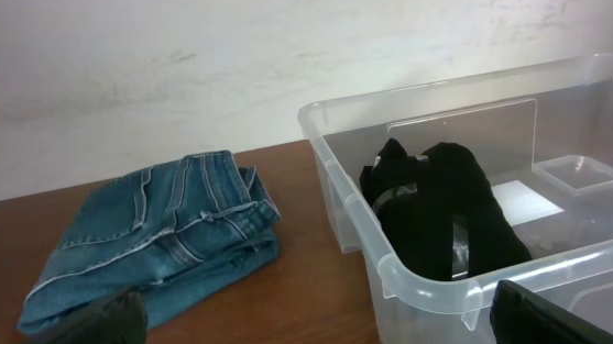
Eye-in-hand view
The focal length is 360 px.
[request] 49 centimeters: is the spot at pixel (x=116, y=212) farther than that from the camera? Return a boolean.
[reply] false
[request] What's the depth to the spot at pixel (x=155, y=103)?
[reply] 56.2 centimeters
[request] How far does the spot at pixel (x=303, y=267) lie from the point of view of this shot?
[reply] 35.7 centimeters
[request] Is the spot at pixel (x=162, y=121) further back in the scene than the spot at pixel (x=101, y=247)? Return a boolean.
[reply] true
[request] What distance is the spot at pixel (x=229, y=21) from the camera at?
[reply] 53.2 centimeters
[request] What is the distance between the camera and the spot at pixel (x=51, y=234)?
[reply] 47.1 centimeters
